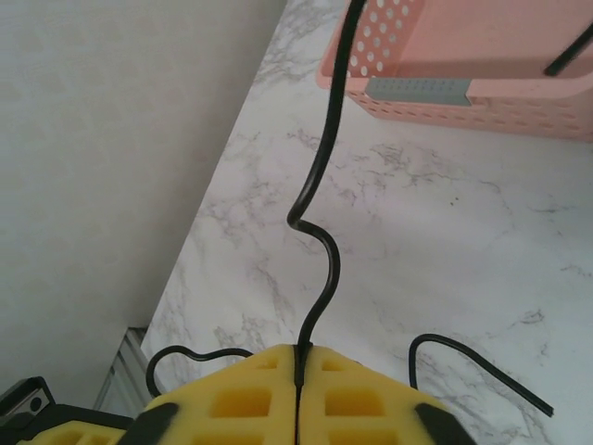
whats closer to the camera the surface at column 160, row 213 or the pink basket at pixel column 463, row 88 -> the pink basket at pixel column 463, row 88
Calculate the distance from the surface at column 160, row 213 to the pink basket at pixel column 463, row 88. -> Around 50.2cm.
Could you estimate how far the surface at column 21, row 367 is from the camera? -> Maybe 52.6cm.
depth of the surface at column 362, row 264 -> 32.9cm.
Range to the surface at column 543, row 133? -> That's 24.6cm.
